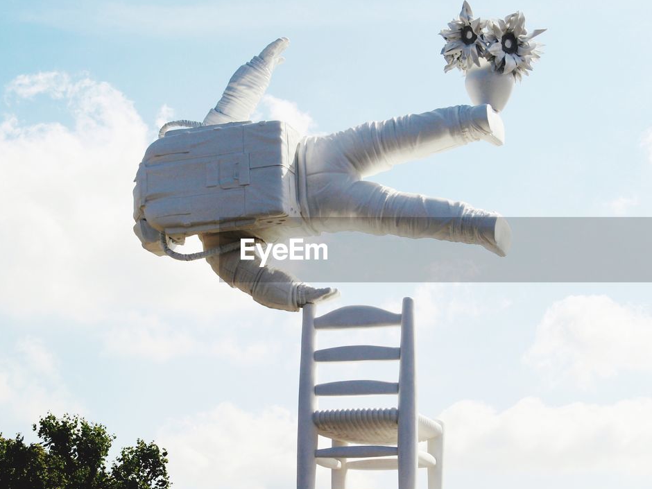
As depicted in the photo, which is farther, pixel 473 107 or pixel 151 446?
pixel 151 446

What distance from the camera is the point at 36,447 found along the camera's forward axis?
23.5 meters

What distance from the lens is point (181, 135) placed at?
10630 mm

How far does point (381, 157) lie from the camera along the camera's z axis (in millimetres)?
10283

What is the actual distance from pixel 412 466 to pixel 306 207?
8.72 ft

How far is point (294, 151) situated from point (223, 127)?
29.4 inches

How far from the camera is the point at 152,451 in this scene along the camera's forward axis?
2542 centimetres

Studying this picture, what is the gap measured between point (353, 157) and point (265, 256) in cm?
136

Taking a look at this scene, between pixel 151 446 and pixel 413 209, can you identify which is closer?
pixel 413 209

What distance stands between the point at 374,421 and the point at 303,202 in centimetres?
220

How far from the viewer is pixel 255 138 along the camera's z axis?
1024 centimetres

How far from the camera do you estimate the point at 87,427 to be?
24987mm

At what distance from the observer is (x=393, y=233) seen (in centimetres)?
1002

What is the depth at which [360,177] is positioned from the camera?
10381 mm

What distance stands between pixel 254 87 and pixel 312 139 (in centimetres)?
146

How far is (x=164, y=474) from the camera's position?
25.4 metres

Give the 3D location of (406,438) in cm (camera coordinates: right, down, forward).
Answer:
(73, 176, 960)

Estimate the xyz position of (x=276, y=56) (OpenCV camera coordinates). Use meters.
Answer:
(-0.55, -2.10, 11.85)

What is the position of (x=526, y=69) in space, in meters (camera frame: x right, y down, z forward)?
(1.95, -1.71, 10.26)

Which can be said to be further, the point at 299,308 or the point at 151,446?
the point at 151,446

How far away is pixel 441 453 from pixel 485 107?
139 inches
